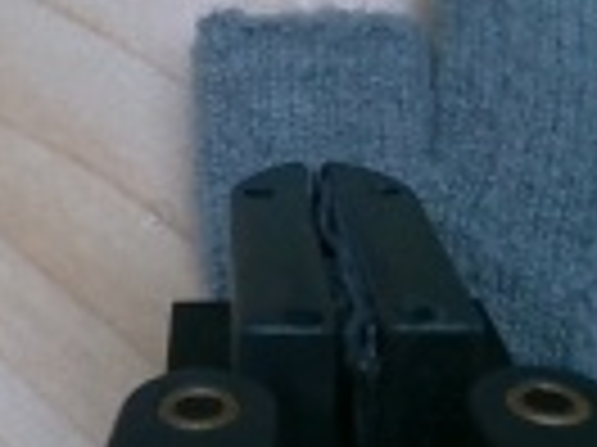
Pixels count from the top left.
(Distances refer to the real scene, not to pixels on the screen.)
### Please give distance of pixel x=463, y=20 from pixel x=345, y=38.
1.4 centimeters

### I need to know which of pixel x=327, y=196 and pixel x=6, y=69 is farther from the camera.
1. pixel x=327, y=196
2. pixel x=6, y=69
2

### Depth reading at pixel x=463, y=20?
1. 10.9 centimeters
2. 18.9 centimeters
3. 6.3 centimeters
1

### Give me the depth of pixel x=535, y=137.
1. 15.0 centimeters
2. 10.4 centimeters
2

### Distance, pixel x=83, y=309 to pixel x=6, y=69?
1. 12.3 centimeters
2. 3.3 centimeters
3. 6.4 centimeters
2

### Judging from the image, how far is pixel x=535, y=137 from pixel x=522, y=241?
1.2 centimeters

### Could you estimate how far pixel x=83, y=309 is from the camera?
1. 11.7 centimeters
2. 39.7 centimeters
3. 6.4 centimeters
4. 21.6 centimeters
1

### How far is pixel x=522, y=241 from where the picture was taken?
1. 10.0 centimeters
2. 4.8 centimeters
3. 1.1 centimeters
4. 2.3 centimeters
1

